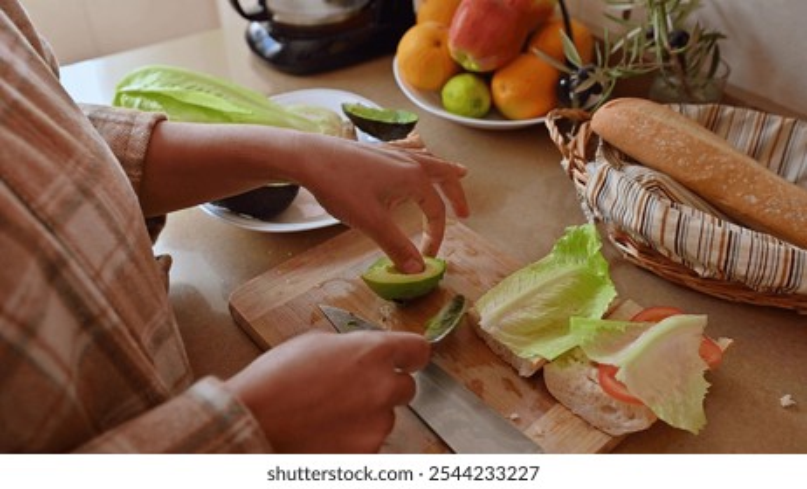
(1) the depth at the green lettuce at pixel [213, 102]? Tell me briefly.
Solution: 124.5 cm or so.
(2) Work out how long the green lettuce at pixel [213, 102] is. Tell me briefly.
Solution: Maybe 24.8 cm.
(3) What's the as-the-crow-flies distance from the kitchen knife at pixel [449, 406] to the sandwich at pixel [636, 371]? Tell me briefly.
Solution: 15.9 cm
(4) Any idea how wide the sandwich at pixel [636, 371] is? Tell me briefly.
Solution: About 9.1 cm across.
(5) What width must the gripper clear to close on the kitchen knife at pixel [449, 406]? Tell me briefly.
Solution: Around 4.4 cm across.
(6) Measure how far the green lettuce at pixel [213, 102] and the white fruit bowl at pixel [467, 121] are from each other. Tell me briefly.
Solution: roughly 29.1 cm
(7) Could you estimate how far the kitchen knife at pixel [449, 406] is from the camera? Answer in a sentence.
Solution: I'd estimate 97.4 cm.
